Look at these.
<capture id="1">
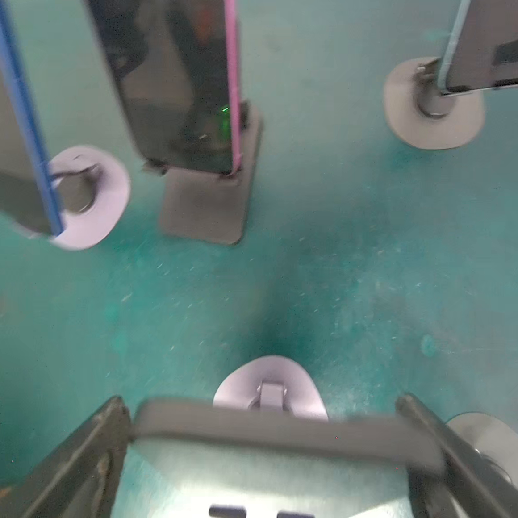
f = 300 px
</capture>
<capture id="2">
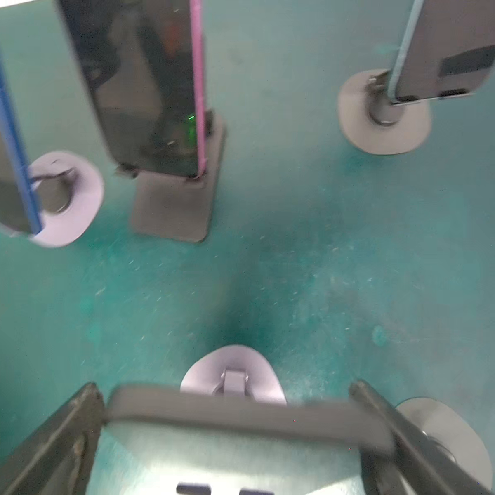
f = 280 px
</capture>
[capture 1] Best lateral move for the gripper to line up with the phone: left.
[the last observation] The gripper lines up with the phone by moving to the left.
